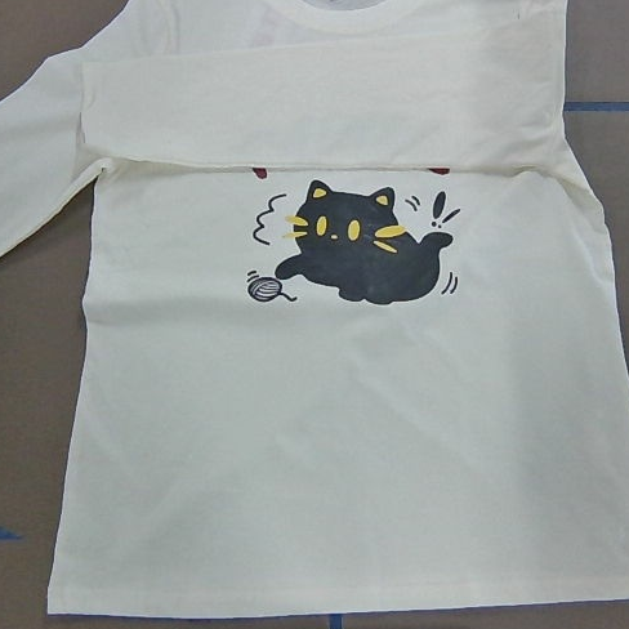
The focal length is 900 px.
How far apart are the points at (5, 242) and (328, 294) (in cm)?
30.4
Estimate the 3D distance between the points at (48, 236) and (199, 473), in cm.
26.7
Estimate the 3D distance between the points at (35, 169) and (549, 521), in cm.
57.0
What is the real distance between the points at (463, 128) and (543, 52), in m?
0.111
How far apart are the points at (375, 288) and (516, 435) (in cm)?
17.8
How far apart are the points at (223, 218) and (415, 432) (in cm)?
26.6
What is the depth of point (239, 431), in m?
0.784
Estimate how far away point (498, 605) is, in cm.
73.6
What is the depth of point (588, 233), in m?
0.850
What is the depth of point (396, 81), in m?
0.904
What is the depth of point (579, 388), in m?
0.799
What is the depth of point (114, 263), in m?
0.833
